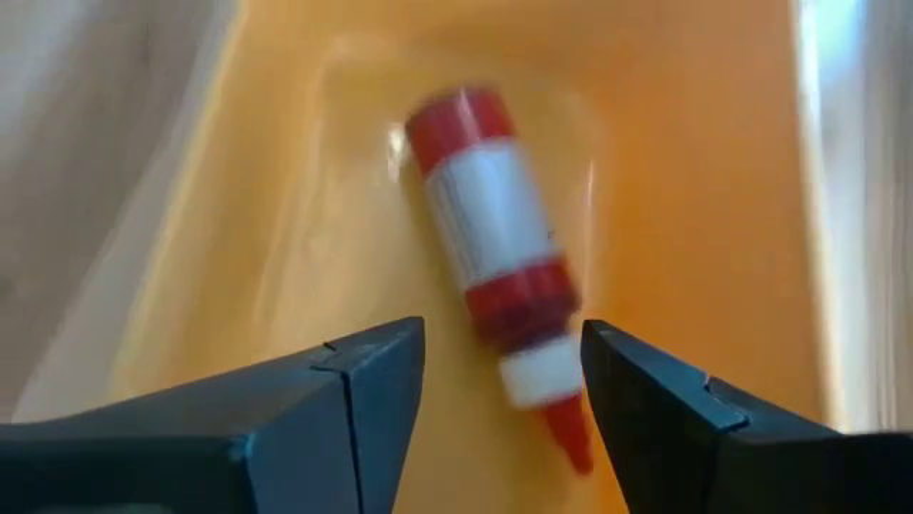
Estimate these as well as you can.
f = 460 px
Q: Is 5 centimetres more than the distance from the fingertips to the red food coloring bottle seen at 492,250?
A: Yes.
